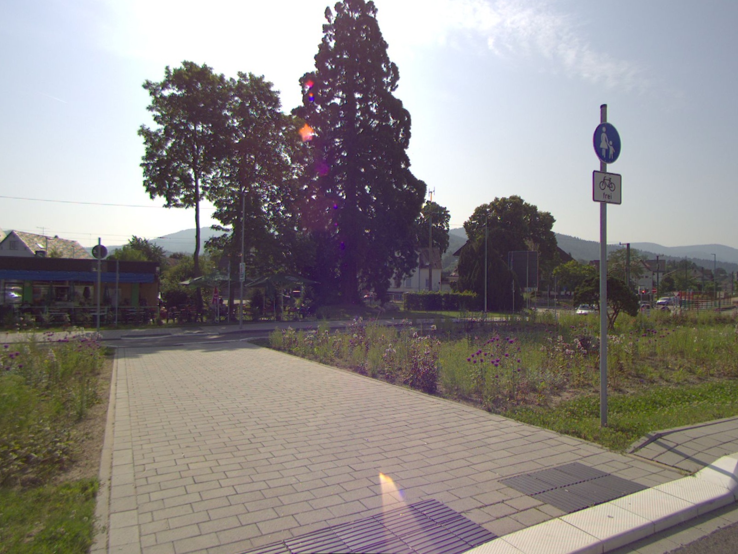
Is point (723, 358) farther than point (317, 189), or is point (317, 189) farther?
point (317, 189)

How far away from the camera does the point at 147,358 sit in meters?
10.2

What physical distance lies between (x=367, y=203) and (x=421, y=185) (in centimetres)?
526

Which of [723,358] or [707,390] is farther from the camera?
[723,358]

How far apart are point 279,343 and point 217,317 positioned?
523 inches

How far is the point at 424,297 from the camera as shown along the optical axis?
45.0 metres

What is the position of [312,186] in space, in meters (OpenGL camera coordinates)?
(-4.95, 7.46, -38.96)

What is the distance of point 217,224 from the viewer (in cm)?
3209

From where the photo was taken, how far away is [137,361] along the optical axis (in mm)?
9734

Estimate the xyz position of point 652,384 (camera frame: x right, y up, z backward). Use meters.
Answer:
(4.47, -1.63, -7.38)

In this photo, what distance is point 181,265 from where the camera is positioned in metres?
34.8

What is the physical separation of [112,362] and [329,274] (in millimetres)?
33289

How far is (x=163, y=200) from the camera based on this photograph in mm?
31314

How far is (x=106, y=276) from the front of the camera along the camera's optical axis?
25592mm

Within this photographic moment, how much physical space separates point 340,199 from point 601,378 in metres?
32.1

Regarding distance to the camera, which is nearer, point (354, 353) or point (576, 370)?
point (576, 370)

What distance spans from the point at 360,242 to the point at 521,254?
23.3 meters

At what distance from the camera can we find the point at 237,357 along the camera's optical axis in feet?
34.3

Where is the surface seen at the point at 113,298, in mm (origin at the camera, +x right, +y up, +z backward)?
(-15511, -1216, -26856)

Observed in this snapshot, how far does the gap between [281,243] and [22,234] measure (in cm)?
7080

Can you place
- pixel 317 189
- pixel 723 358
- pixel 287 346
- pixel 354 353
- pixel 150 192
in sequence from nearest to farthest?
pixel 354 353, pixel 723 358, pixel 287 346, pixel 150 192, pixel 317 189

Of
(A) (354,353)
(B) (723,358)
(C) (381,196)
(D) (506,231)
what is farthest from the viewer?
(D) (506,231)

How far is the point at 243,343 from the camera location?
13551mm
